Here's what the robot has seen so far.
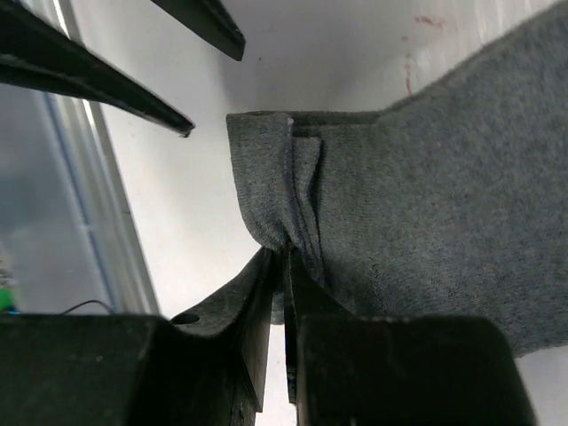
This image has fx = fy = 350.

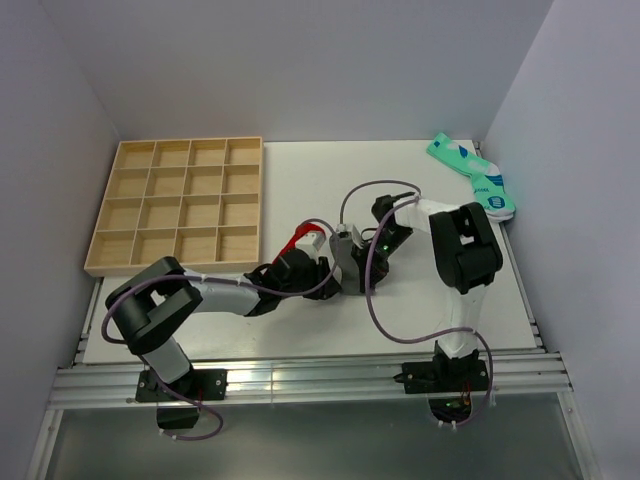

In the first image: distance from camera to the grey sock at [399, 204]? 11.5 cm
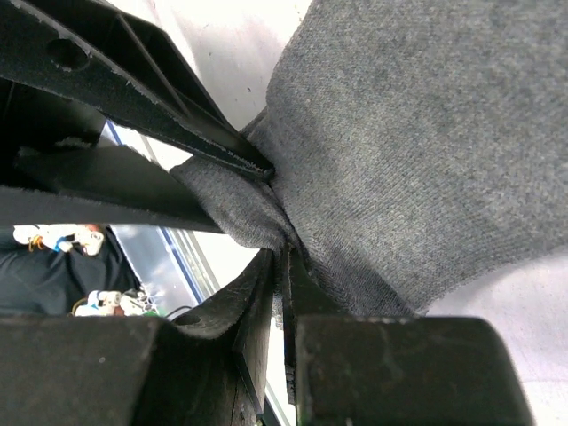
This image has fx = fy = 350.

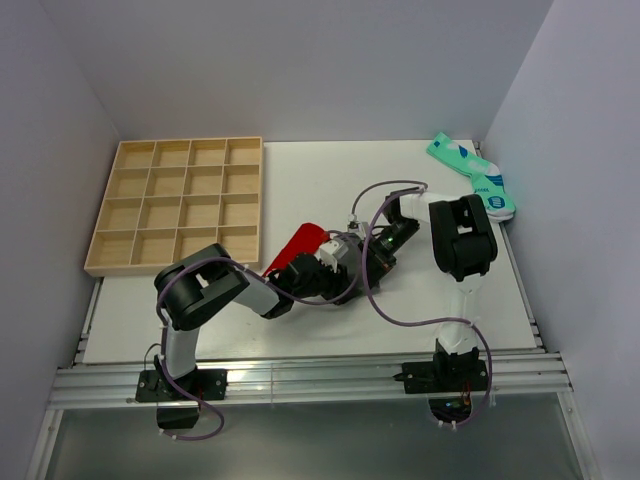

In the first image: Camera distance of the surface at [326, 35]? 12.5 cm
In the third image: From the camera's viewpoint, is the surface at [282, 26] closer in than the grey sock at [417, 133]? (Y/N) N
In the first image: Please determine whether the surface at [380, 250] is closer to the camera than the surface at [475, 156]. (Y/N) N
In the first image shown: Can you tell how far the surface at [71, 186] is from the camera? 30.5 cm
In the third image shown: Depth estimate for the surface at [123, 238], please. 65.7 cm
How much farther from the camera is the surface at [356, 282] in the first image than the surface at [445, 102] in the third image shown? 5.1 cm
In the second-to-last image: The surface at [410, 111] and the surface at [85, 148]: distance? 12.9 cm
